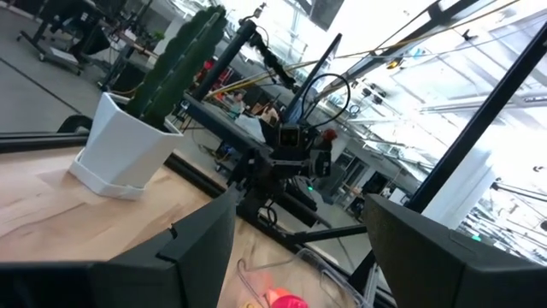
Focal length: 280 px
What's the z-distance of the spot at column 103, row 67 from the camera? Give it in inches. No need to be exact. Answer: Approximately 134 in.
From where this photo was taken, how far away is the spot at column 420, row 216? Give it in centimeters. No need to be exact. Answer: Approximately 8 cm.
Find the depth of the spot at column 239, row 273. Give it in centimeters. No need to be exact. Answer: Approximately 42 cm.
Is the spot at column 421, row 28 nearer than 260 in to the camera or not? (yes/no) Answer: Yes.
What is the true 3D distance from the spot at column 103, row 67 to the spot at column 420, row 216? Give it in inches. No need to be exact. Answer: Approximately 162 in.
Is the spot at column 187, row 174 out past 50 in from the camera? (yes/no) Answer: No.
